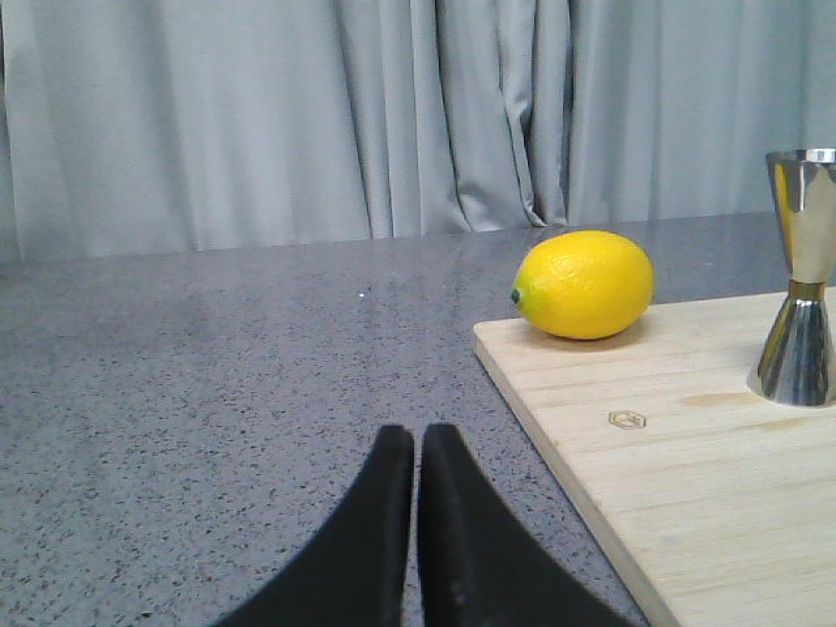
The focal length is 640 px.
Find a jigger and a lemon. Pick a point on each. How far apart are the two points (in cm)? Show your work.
Jigger: at (793, 372), depth ≈ 30.9 cm
Lemon: at (584, 281), depth ≈ 35.8 cm
Gap across the image ≈ 9.7 cm
Depth gap = 35.8 − 30.9 = 4.9 cm
Total distance = √(gap across the image² + depth gap²) = √(9.7² + 4.9²) = 10.9 cm
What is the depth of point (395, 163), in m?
0.715
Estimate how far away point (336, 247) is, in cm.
70.8
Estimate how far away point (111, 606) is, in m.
0.234
